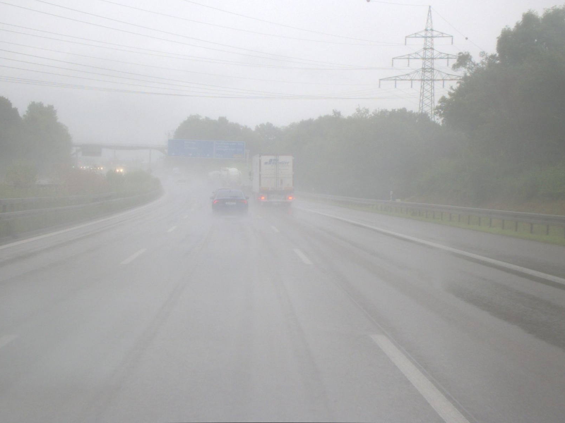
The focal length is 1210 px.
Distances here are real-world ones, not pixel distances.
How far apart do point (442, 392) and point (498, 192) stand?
189 feet

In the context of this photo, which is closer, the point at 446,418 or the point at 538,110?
the point at 446,418

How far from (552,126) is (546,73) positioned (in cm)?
803

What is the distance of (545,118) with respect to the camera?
6502 centimetres

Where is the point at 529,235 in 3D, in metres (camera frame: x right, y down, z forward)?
(7.60, 0.73, 37.38)

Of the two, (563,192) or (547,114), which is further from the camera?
(547,114)

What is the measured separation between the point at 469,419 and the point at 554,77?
50992 mm

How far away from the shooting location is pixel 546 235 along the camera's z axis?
3565 centimetres

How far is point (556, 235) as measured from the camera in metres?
35.1

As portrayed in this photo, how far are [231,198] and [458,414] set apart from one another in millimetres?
49129

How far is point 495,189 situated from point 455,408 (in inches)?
2280

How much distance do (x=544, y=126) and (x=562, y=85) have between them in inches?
306

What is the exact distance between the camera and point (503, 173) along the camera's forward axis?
6555 cm

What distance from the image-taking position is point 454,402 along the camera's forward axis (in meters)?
8.70

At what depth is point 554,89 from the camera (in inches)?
2270

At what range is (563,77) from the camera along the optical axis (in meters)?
56.8

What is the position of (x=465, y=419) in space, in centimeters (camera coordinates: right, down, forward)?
(121, 136, 800)

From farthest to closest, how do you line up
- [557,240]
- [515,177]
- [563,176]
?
[515,177] → [563,176] → [557,240]

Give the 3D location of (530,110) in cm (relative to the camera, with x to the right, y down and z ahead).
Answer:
(1339, -542, 6551)

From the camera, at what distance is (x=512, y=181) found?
64601mm

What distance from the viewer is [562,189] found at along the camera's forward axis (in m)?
53.0

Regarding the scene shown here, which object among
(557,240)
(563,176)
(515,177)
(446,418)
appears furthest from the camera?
(515,177)

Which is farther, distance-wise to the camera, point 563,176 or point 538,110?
point 538,110
